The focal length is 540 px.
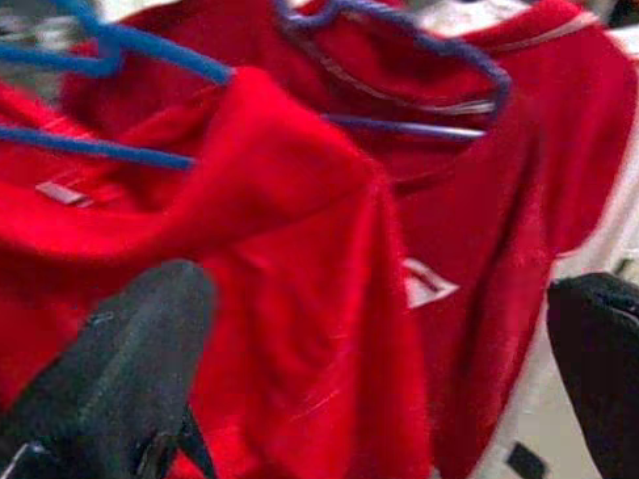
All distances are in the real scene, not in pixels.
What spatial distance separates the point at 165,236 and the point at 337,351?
4.80 inches

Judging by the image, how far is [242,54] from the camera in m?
0.34

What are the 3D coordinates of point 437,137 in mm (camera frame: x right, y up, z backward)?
(80, 70, -362)

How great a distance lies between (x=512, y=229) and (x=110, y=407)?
374mm

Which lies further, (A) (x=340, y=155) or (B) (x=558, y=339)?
(A) (x=340, y=155)

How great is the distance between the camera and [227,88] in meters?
0.24

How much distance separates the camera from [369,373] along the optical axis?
1.089ft

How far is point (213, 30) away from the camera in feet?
1.10

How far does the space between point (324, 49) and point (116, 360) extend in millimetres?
309

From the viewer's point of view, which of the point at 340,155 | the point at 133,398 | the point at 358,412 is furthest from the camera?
the point at 358,412

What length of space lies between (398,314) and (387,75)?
0.513 feet

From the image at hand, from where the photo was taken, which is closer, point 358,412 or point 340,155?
point 340,155

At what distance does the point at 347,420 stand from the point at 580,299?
10.81 inches

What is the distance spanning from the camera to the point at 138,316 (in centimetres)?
7.4

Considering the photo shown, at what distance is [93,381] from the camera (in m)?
0.06

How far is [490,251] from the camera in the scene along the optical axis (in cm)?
40.9

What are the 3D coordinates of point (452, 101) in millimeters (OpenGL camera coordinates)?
(87, 90, -348)

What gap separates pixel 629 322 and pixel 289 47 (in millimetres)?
306

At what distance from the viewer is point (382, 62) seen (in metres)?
0.34

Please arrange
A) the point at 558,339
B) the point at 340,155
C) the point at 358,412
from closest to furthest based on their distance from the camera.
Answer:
the point at 558,339 → the point at 340,155 → the point at 358,412

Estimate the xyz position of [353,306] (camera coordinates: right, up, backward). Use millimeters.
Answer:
(19, -38, -301)

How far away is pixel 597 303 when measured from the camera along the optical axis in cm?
8.3
